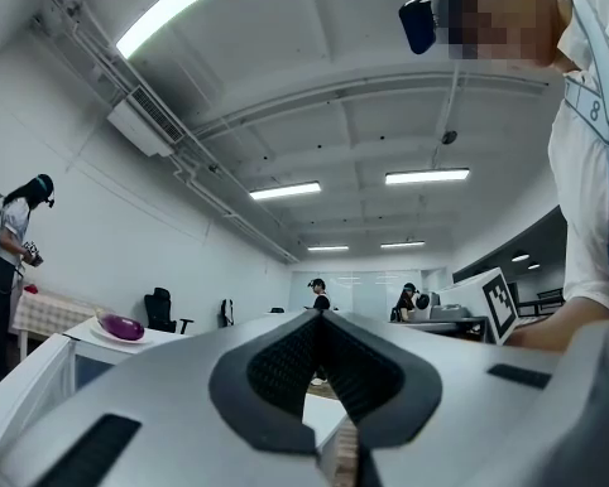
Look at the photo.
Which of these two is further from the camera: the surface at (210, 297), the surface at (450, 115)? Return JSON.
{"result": "surface at (210, 297)"}
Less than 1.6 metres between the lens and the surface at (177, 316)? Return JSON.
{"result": false}
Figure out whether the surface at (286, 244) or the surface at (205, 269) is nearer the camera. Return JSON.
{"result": "surface at (205, 269)"}
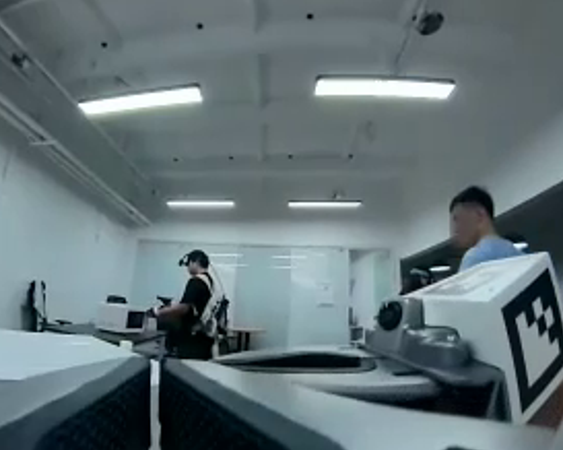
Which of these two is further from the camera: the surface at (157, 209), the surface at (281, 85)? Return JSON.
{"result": "surface at (157, 209)"}
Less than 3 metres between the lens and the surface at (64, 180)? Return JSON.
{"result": false}
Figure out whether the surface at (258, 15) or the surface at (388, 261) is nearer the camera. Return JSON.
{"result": "surface at (258, 15)"}
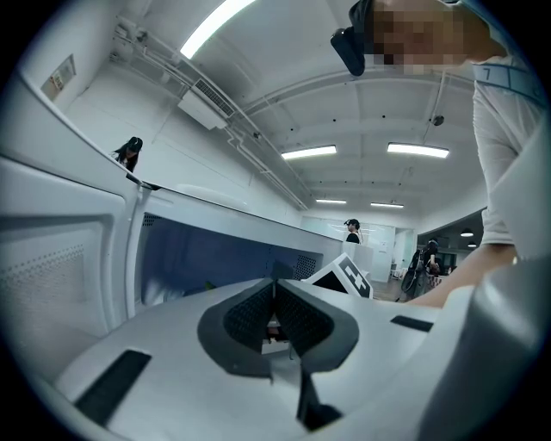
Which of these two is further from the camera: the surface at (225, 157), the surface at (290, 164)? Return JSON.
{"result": "surface at (290, 164)"}
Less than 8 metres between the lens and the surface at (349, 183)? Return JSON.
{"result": true}
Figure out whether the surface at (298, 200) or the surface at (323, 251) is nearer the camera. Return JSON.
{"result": "surface at (323, 251)"}
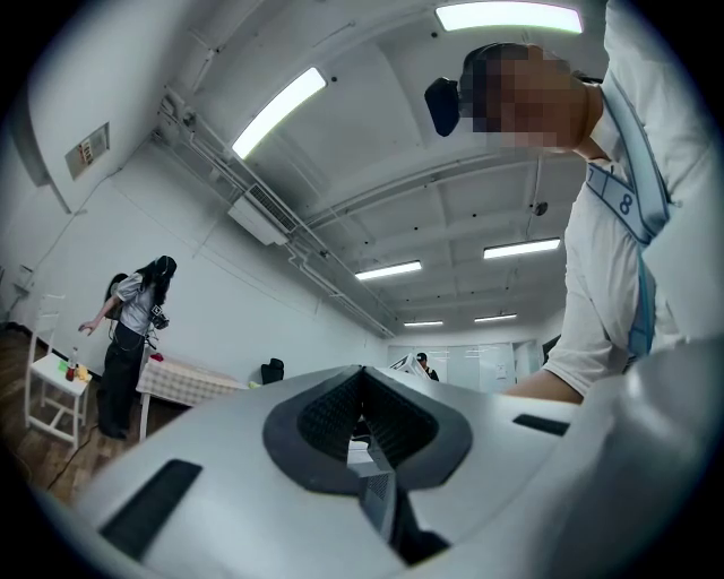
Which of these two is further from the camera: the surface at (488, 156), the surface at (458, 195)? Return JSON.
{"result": "surface at (458, 195)"}
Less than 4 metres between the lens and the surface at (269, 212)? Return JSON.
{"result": true}
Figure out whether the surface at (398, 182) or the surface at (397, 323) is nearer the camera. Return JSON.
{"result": "surface at (398, 182)"}
